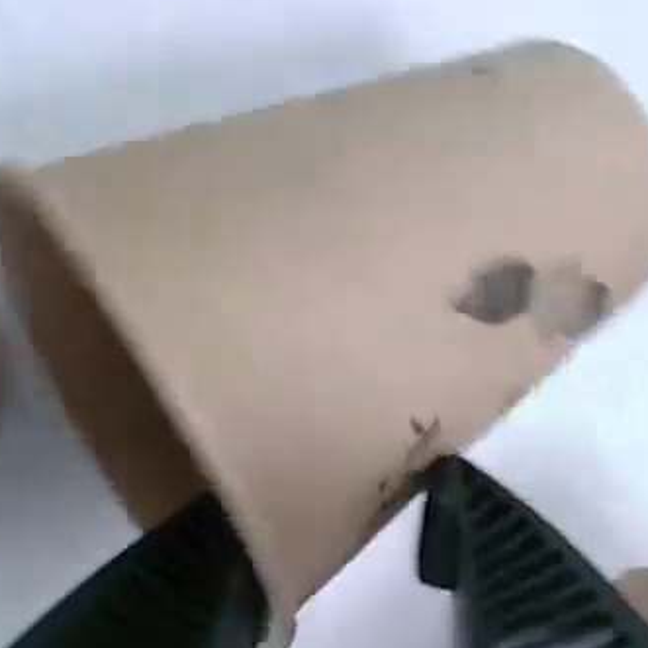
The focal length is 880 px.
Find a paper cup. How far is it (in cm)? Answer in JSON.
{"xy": [288, 302], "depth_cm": 10.1}
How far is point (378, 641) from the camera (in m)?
0.164
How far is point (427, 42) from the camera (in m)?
0.181
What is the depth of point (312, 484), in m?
0.105
